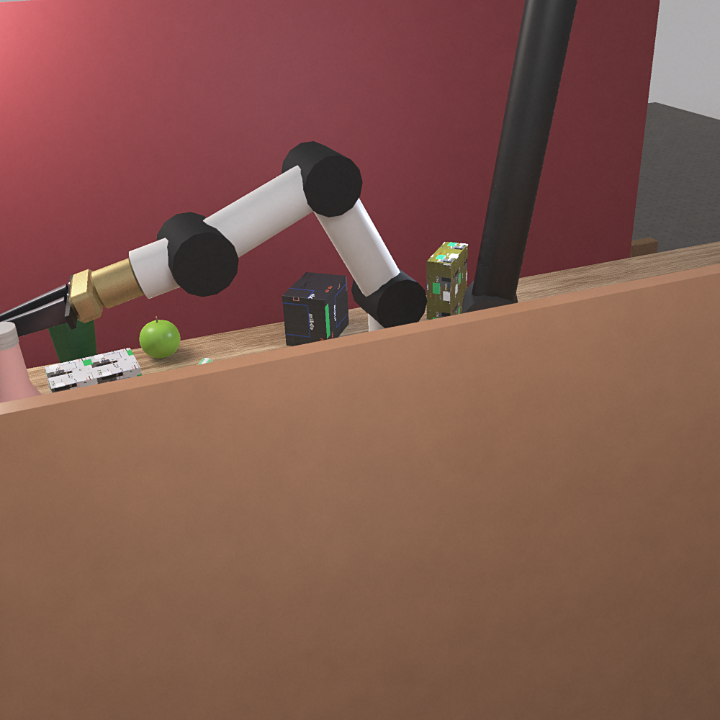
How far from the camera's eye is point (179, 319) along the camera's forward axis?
6.043ft

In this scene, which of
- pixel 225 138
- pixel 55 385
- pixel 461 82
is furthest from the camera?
pixel 461 82

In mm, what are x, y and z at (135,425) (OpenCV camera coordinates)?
(-192, 56, 728)

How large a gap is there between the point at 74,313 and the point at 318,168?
32.7cm

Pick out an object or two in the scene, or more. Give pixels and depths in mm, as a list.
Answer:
- box (315, 308): 1385 mm

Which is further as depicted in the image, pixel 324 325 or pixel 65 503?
pixel 324 325

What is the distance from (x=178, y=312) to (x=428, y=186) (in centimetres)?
61.9

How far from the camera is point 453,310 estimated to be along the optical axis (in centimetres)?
130.6

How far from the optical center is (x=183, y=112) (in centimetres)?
166.0

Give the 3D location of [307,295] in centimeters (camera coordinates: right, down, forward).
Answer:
(-8.6, -10.5, 139.0)

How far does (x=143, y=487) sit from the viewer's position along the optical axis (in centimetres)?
75.7

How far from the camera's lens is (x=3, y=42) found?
1.50 meters

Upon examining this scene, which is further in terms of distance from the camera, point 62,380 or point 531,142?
point 62,380

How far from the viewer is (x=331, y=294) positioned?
140.0 centimetres

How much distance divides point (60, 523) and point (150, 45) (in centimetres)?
112.2

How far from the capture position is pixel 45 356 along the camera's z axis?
177.5cm

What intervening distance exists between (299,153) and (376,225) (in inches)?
34.03

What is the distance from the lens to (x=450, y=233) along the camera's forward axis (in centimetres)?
198.2
